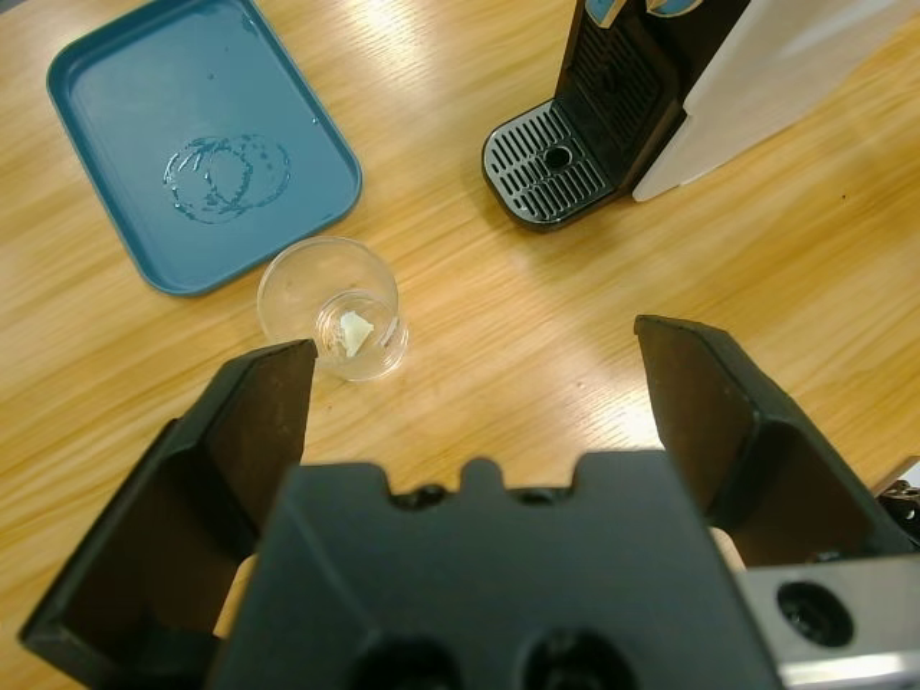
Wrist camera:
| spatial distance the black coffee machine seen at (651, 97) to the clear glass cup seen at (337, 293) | 23 cm |
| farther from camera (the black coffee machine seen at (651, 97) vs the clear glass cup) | The clear glass cup |
